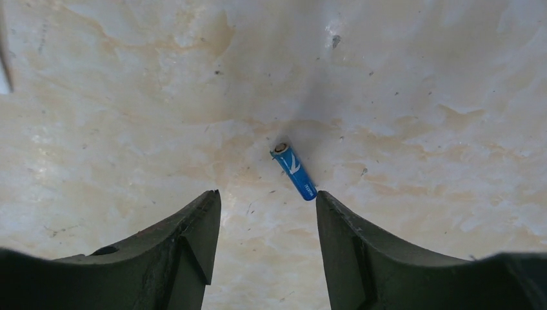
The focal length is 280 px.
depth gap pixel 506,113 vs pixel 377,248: 8.4 centimeters
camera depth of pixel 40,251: 22.2 centimeters
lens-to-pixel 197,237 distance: 10.4 centimeters
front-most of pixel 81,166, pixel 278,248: pixel 81,166
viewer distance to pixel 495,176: 18.5 centimeters
